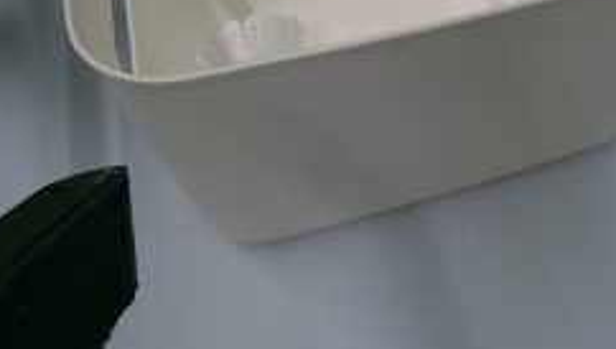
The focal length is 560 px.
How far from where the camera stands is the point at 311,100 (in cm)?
18.2

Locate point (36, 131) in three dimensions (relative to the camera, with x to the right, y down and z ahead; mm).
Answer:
(-162, -27, 344)

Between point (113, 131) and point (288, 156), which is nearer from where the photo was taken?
point (288, 156)

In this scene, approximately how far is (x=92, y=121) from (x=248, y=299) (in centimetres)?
15.2

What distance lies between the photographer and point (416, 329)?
0.265 meters

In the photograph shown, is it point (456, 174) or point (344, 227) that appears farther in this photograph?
point (344, 227)

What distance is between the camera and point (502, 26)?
17.1 cm

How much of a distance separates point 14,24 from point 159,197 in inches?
7.18

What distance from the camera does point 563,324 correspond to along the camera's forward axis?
10.17 inches

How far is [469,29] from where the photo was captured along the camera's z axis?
0.548ft

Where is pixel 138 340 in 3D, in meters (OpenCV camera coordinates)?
(-0.080, 0.079, 0.276)

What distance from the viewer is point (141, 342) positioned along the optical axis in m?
0.276

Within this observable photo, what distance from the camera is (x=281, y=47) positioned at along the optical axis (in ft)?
0.954

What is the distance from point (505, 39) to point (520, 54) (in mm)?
15

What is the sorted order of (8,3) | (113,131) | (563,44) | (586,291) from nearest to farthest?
(563,44) → (586,291) → (113,131) → (8,3)

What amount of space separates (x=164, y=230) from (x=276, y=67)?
16.8 centimetres

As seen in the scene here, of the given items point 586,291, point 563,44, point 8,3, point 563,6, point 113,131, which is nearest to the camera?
point 563,6

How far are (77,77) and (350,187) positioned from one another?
211 millimetres

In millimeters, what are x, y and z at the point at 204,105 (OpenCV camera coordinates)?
(-32, -22, 175)

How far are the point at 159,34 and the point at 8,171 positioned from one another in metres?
0.129

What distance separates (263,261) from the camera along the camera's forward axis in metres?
0.289

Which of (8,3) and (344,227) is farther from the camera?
(8,3)

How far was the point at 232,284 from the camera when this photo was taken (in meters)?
0.285
